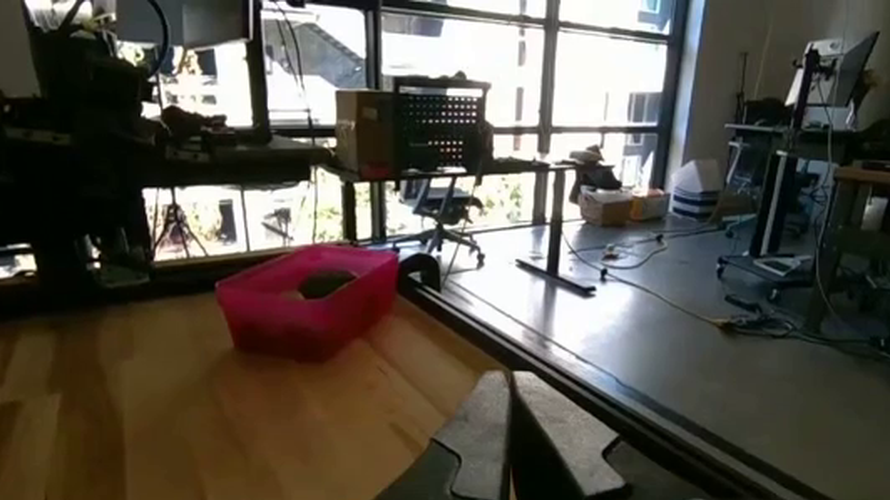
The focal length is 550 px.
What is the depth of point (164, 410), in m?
0.434
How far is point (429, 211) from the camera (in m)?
3.801
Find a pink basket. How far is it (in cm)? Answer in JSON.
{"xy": [300, 328], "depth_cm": 51.1}
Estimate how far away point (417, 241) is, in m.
4.009
